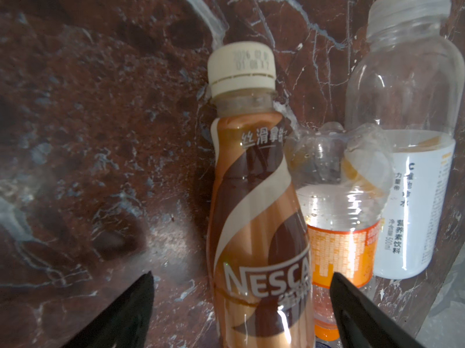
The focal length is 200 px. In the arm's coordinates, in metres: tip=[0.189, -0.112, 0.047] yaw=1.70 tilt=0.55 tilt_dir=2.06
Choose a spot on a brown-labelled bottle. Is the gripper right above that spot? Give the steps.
Brown-labelled bottle: at (258, 242)
Where the gripper would land: (239, 286)
Offset right in the image ≈ 0.005 m
Offset up in the image ≈ 0.025 m
Image right, in the arm's axes = (cos(yaw), sin(yaw)) = (cos(1.70), sin(1.70)) = (-0.129, 0.992)
Image up, in the arm's axes = (-sin(yaw), cos(yaw)) = (-0.992, -0.129)
Move = offset right * image right + offset up * image up = 0.005 * (-0.129, 0.992) + 0.025 * (-0.992, -0.129) = (-0.025, 0.002) m
New position = tip + move = (0.189, -0.112) + (-0.025, 0.002) = (0.164, -0.110) m
Distance to move = sqrt((-0.025)^2 + 0.002^2) = 0.025 m
Lined up (within 0.02 m)? 0.025 >= 0.02, so no
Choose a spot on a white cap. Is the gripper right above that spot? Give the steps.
White cap: at (240, 64)
Where the gripper would land: (239, 286)
Offset right in the image ≈ 0.007 m
Offset up in the image ≈ 0.093 m
Image right, in the arm's axes = (cos(yaw), sin(yaw)) = (cos(1.70), sin(1.70)) = (-0.129, 0.992)
Image up, in the arm's axes = (-sin(yaw), cos(yaw)) = (-0.992, -0.129)
Move = offset right * image right + offset up * image up = 0.007 * (-0.129, 0.992) + 0.093 * (-0.992, -0.129) = (-0.093, -0.005) m
New position = tip + move = (0.189, -0.112) + (-0.093, -0.005) = (0.096, -0.117) m
Distance to move = sqrt((-0.093)^2 + (-0.005)^2) = 0.093 m
Lined up (within 0.02 m)? 0.093 >= 0.02, so no
